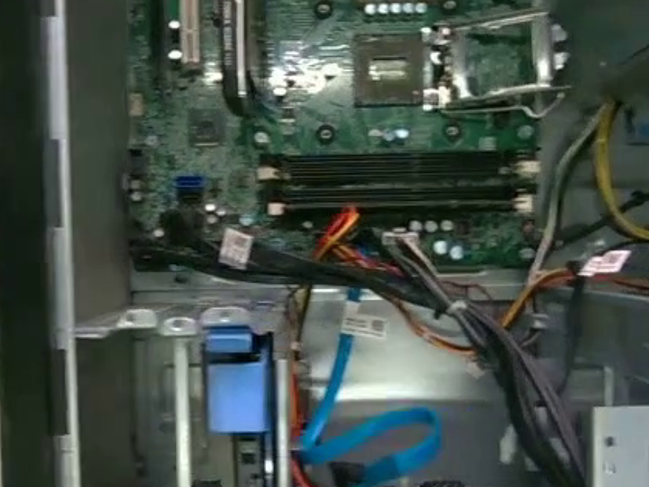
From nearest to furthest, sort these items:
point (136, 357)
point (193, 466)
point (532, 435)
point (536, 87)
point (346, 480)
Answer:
point (346, 480), point (193, 466), point (532, 435), point (536, 87), point (136, 357)

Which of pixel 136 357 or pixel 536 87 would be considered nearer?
pixel 536 87

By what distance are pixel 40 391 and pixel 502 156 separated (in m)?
0.279

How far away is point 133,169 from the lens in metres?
0.364

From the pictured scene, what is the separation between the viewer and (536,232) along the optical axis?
373mm

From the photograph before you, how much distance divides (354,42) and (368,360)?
19.5 centimetres

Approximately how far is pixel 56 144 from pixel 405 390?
0.857 ft

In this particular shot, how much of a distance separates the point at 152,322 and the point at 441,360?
21.8cm

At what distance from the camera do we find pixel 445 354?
1.279ft

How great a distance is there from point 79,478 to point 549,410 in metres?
0.205

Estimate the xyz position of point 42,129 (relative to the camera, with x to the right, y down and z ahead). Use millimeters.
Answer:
(-102, -41, 216)

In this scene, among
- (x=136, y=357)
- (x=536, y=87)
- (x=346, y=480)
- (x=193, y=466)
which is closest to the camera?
(x=346, y=480)

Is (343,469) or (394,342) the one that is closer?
(343,469)

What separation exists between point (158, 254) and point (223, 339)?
11.6cm

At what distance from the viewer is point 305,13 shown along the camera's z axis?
1.229 feet

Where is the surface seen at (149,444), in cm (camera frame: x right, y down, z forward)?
(-11.2, 12.8, 37.9)

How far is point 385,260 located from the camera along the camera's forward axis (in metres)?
0.324

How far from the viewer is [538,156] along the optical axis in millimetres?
384

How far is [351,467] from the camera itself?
0.655 ft

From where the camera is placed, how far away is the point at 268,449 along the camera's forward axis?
0.784 feet

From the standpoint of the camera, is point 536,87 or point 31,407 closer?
point 31,407

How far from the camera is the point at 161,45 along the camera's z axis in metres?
0.367

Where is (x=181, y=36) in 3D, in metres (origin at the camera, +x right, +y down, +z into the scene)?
(-0.085, -0.122, 0.362)
